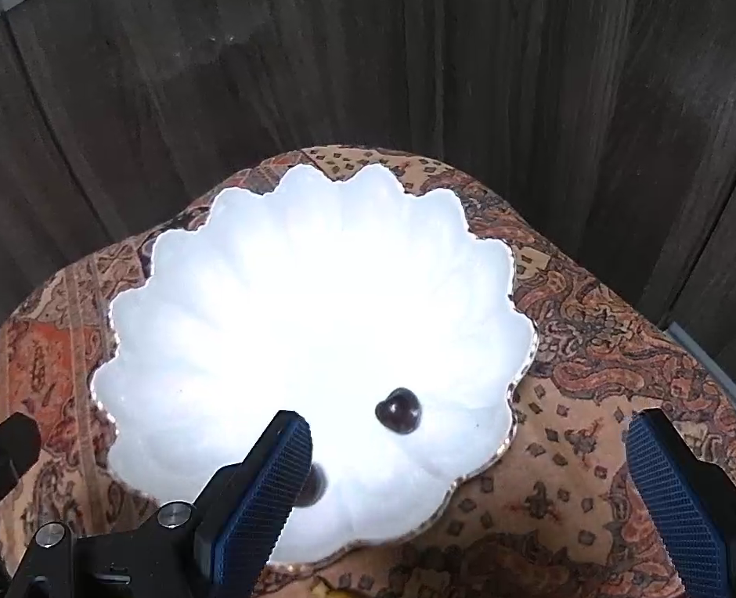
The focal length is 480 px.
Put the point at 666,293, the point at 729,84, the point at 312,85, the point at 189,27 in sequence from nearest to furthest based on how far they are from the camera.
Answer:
the point at 729,84, the point at 666,293, the point at 189,27, the point at 312,85

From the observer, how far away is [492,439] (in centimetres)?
23.6

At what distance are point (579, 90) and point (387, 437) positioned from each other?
30.7cm

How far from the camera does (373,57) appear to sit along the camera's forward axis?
0.503 metres

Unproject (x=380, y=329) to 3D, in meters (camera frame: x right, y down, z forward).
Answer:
(0.009, 0.022, 0.350)

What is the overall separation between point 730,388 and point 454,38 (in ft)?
1.511

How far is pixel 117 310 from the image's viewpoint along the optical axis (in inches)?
12.42

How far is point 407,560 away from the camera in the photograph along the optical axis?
0.256 metres

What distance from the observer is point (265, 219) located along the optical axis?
377mm

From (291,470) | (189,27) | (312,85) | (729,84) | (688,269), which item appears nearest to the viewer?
(291,470)

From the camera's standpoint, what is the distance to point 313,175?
0.371 meters

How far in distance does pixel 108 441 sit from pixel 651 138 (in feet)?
1.546

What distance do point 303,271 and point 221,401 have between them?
4.69 inches

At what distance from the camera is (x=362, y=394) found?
0.321m

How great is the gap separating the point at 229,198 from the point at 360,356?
0.162 metres

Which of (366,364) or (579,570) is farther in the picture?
(366,364)

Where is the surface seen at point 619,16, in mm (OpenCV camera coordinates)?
(168, -203, 264)

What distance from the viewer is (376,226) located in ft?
1.194

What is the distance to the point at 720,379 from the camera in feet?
1.056

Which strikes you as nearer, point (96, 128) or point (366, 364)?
point (366, 364)

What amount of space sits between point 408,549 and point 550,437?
0.112 metres

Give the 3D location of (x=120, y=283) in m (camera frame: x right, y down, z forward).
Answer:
(-0.239, -0.012, 0.421)

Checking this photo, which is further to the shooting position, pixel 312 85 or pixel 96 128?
pixel 312 85
